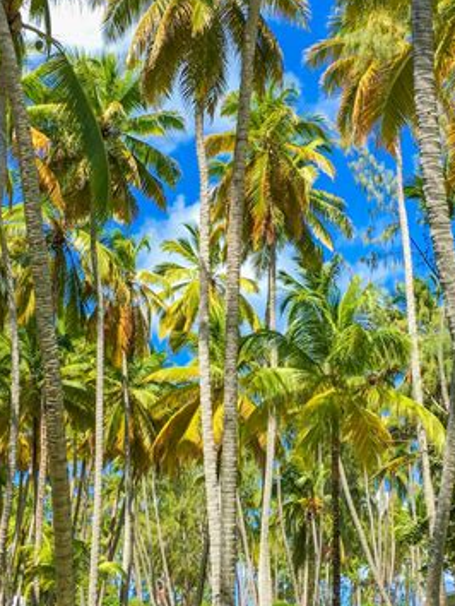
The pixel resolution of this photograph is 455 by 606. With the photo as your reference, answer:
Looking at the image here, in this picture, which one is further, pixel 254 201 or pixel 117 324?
pixel 117 324

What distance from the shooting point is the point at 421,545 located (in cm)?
3010

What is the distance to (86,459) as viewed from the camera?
3783cm

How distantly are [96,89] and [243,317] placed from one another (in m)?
10.7

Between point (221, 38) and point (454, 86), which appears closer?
point (454, 86)

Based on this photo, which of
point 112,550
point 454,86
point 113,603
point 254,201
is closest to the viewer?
point 454,86

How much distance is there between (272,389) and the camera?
19546mm

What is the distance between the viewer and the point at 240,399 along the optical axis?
86.4 ft

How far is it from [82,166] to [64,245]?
3.40 meters

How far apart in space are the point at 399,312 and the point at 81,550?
15377 millimetres

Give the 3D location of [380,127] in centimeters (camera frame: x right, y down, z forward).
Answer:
(267, -306, 1567)

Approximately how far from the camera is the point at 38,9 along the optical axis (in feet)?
44.8

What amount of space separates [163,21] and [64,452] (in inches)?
410

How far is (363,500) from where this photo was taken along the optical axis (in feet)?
154

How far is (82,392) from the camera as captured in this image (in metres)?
30.9

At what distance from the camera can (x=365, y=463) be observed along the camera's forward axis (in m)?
22.3

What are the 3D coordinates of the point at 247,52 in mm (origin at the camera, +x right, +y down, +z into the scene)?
(341, -4344, 15525)

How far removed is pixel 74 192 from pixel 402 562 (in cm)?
3654

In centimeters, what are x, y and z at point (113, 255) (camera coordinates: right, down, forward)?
(-374, -155, 2969)

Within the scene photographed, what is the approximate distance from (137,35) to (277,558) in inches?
1906

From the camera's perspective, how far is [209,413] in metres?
19.0

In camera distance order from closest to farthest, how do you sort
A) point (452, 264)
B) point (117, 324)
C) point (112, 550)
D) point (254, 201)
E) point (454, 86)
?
point (452, 264), point (454, 86), point (254, 201), point (117, 324), point (112, 550)
